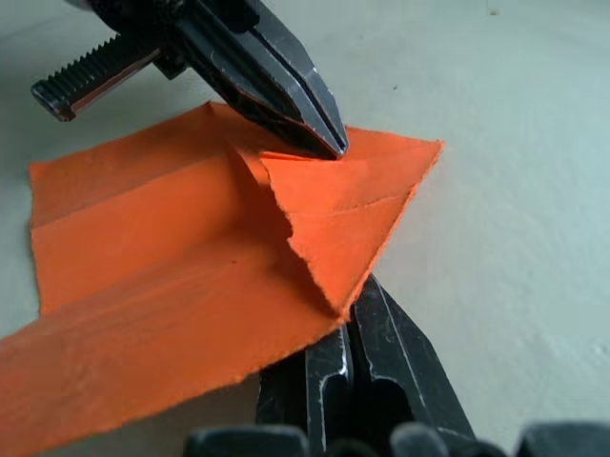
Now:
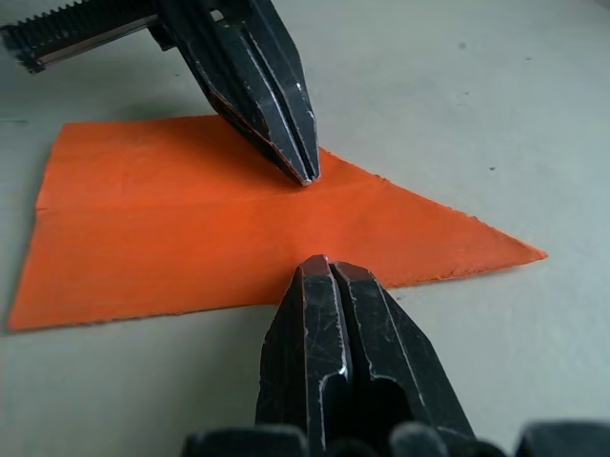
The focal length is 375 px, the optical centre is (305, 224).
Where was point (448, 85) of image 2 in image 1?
[348, 41]
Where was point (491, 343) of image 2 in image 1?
[417, 214]
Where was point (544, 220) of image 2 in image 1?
[442, 120]
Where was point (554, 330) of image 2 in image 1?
[462, 194]
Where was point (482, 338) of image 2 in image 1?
[410, 213]
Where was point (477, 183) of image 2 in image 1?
[385, 108]
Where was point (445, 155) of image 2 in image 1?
[356, 94]
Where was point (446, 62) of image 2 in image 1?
[343, 23]
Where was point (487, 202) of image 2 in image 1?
[396, 119]
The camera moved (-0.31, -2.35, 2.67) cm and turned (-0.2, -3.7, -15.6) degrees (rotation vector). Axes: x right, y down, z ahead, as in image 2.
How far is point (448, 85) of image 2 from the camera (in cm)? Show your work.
In image 1: (348, 41)
Lens distortion: small
With the camera's turn undone = (348, 41) rotated by (0.2, 3.7, 15.6) degrees = (421, 59)
Parallax in x = 421 - 448 = -27 px
Pixels from centre = 421 - 305 = 116 px
Depth = (focal length · move right - pixels from centre · move ahead) / parallax = (375 · (-0.31) - 116 · 2.67) / (-27) = (-116.25 - 309.72) / (-27) = -425.97 / (-27) = 15.8 cm
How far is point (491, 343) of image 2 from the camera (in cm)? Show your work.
In image 1: (417, 214)
Lens distortion: small
With the camera's turn undone = (417, 214) rotated by (0.2, 3.7, 15.6) degrees = (442, 247)
Parallax in y = 247 - 343 = -96 px
Pixels from centre = 247 - 224 = 23 px
Depth = (focal length · move down - pixels from centre · move ahead) / parallax = (375 · (-2.35) - 23 · 2.67) / (-96) = (-881.25 - 61.41) / (-96) = -942.66 / (-96) = 9.8 cm
